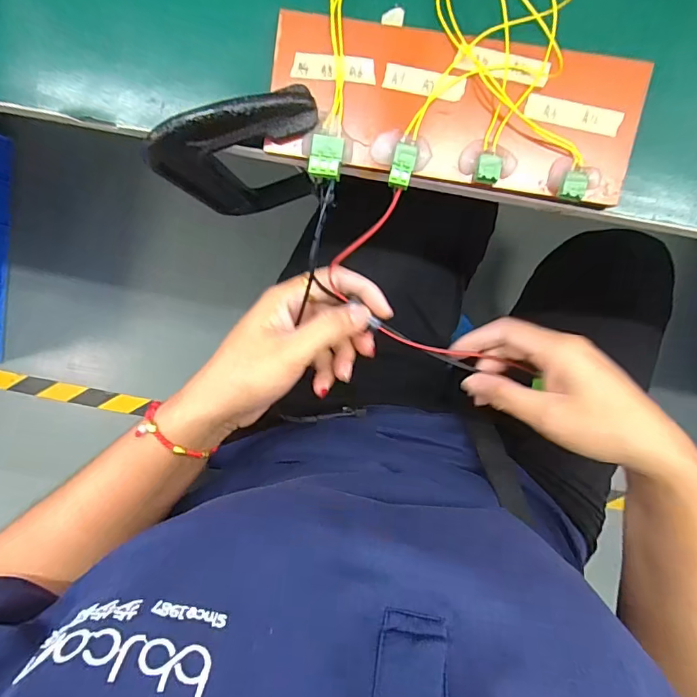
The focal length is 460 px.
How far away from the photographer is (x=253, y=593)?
0.177 m

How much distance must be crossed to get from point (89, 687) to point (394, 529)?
5.06 inches

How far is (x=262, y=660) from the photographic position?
6.50 inches

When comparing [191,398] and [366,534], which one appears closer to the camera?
[366,534]

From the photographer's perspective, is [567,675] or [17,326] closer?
[567,675]

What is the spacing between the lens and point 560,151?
0.248m

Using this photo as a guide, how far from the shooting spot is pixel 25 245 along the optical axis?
1027mm

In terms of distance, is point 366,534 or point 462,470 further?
point 462,470

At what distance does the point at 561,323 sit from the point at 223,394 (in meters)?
0.429

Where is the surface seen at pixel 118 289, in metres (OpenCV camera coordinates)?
(-0.514, -0.132, 1.031)

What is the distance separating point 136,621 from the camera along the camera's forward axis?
0.542 feet

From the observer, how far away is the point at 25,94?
376mm

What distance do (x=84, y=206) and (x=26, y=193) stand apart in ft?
0.415

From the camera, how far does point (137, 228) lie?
39.04 inches

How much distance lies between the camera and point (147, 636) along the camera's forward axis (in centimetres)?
16.2

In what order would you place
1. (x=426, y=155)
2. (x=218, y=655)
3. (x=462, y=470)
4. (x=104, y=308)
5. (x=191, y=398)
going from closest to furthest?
(x=218, y=655)
(x=426, y=155)
(x=191, y=398)
(x=462, y=470)
(x=104, y=308)

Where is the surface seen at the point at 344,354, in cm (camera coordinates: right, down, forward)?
(-0.3, 0.4, 33.5)

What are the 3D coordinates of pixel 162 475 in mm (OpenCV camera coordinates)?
(-123, 84, 304)

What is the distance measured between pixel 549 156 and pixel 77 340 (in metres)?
1.093

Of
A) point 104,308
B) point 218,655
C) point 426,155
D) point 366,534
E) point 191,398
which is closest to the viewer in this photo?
point 218,655

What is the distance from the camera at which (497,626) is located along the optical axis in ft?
0.613

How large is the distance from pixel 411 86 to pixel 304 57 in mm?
59

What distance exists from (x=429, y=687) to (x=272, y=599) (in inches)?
2.65
